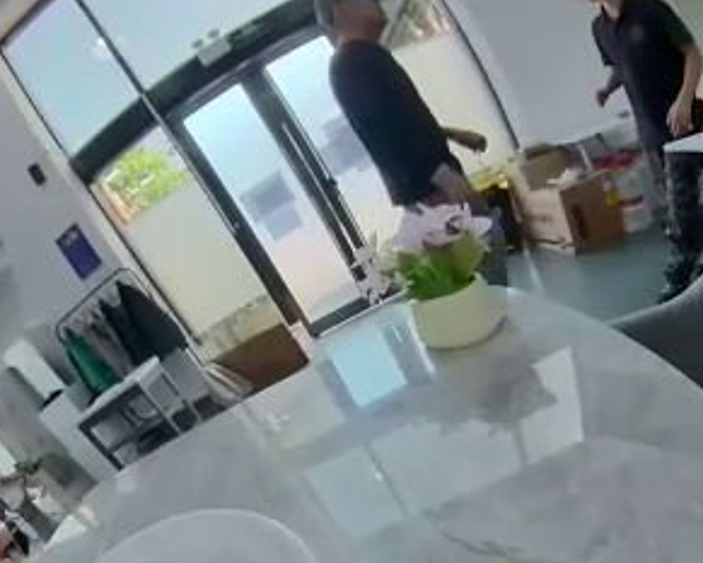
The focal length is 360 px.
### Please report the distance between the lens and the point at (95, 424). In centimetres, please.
~203.2 cm.

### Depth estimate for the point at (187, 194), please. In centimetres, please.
~318.1 cm.

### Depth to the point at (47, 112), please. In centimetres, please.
~284.5 cm.

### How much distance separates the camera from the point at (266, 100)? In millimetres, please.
~3150 mm.

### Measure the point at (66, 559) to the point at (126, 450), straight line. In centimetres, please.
~236.6 cm.

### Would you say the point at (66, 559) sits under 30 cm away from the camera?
No.

